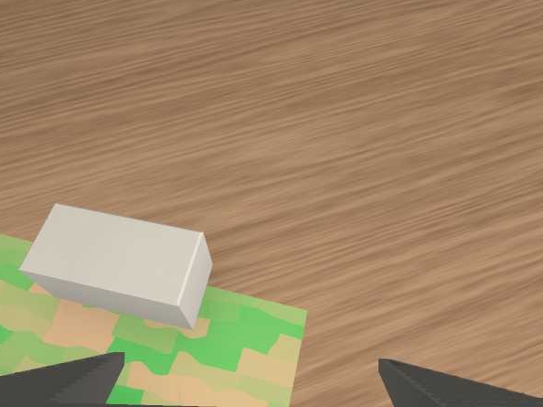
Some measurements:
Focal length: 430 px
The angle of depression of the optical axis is 60 deg.
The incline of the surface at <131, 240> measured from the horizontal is 0 deg.
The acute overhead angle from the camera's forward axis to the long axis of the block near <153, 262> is 78 deg.
